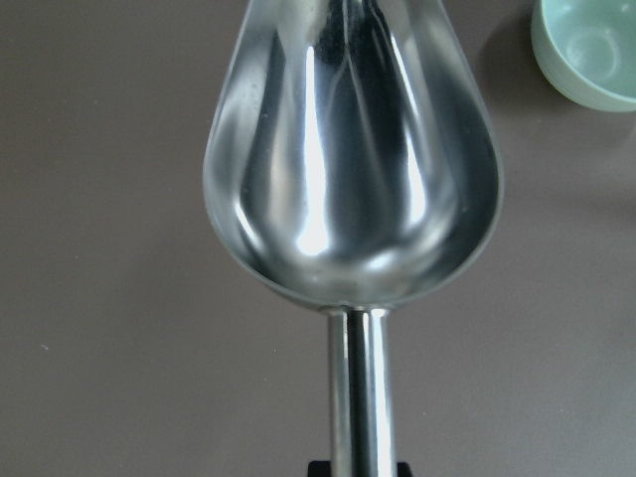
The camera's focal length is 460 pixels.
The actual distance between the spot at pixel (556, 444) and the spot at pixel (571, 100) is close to 28.1 cm.
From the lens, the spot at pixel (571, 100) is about 39.1 cm away.
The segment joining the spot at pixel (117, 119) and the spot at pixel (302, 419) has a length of 27.2 cm.
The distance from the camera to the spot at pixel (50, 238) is 34.6 cm.
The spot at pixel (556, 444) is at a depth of 35.4 cm.
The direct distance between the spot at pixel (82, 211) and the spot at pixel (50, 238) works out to 3.1 cm.
